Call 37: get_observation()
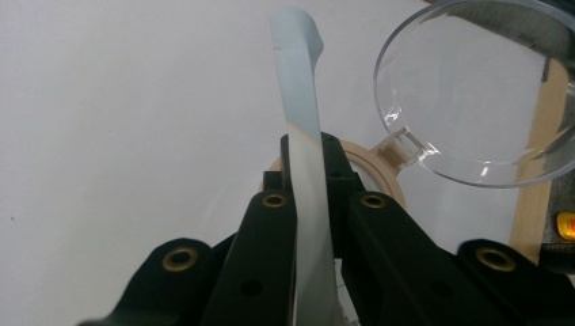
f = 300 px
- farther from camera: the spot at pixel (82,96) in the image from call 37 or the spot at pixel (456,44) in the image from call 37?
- the spot at pixel (456,44) in the image from call 37
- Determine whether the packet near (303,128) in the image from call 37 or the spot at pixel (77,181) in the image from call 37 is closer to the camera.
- the packet near (303,128) in the image from call 37
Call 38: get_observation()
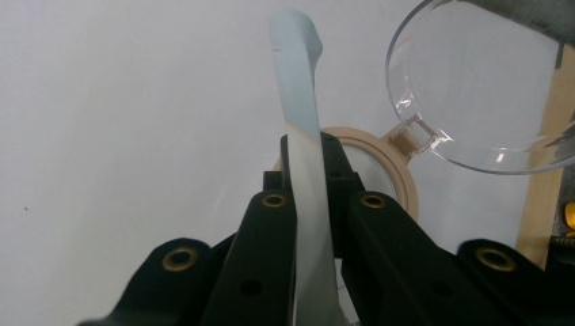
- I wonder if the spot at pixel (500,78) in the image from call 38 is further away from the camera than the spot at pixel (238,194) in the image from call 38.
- yes
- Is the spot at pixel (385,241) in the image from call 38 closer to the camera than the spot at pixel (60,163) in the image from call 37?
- yes
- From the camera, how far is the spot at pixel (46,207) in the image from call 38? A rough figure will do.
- ~9 in
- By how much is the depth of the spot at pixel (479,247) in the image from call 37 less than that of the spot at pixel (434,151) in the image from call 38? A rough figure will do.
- 3 in
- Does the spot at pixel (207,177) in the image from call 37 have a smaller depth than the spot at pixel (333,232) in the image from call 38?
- no
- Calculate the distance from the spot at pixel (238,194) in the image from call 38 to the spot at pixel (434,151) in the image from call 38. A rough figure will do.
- ~6 in
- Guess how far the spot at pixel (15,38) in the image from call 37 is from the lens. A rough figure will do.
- ~10 in
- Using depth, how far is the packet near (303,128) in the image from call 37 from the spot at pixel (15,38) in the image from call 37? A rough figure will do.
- ~12 in
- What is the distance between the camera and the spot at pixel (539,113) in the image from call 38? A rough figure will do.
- ~11 in
